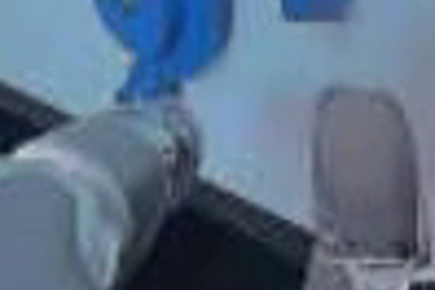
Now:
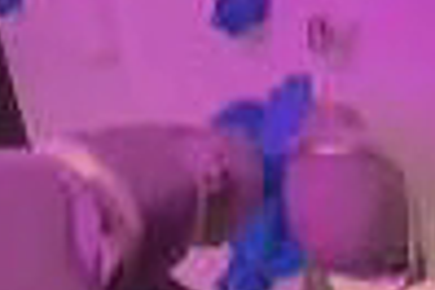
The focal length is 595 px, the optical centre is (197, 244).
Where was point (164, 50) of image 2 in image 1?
out of view
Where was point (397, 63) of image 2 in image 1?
out of view
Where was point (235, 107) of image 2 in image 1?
out of view
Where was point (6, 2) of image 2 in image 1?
out of view
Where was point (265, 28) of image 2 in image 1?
out of view
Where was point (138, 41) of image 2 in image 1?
out of view
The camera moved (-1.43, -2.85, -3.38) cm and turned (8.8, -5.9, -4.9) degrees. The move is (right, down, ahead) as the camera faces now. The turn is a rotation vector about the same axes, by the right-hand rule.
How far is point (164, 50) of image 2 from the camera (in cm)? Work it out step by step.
Match in image 1: out of view, so can't triangulate
Estimated depth ≈ 24.6 cm
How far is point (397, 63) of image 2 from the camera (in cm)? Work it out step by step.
Match in image 1: out of view, so can't triangulate
Estimated depth ≈ 16.8 cm
